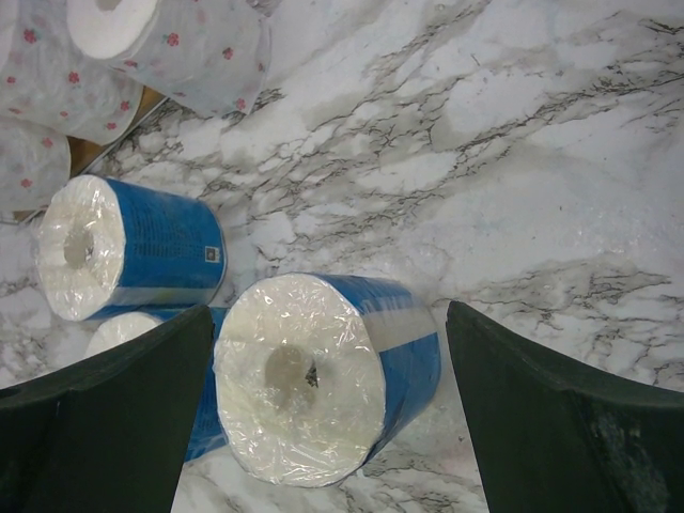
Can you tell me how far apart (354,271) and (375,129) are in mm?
110

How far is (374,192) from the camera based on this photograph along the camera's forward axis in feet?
1.043

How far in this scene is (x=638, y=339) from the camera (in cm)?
23.8

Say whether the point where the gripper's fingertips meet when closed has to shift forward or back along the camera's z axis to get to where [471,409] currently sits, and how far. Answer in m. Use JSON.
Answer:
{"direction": "back", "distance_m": 0.028}

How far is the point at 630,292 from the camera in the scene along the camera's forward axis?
0.791 feet

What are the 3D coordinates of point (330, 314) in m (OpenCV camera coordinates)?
(-0.007, 0.028, 0.208)

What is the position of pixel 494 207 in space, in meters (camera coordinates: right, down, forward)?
(0.099, -0.034, 0.278)

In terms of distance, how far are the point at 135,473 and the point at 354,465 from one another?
0.422ft

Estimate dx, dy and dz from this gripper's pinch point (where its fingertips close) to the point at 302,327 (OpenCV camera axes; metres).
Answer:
(-0.015, 0.016, 0.066)

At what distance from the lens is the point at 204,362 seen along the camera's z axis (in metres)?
0.139

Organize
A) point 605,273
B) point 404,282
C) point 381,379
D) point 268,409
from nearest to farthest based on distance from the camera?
1. point 381,379
2. point 268,409
3. point 605,273
4. point 404,282

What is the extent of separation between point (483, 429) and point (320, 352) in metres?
0.110

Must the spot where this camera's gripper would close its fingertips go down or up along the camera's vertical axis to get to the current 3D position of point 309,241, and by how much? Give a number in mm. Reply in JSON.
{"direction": "up", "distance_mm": 34}

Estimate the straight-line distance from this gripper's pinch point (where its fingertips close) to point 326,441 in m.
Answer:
0.089

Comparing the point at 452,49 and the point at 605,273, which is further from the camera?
the point at 452,49

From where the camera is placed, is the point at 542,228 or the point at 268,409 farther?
the point at 542,228

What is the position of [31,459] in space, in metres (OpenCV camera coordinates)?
(-0.048, 0.030, 0.063)

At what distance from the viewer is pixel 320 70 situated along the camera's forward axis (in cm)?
34.8

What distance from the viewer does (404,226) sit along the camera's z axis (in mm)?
306

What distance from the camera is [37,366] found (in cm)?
49.6

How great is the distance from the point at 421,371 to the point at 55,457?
20.4 centimetres

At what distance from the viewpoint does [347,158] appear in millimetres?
330

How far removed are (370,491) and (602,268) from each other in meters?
0.218

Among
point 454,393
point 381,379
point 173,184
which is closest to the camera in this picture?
point 381,379

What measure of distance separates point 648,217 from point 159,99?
0.429 metres

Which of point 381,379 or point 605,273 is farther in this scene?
point 605,273

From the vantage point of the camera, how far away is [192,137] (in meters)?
0.408
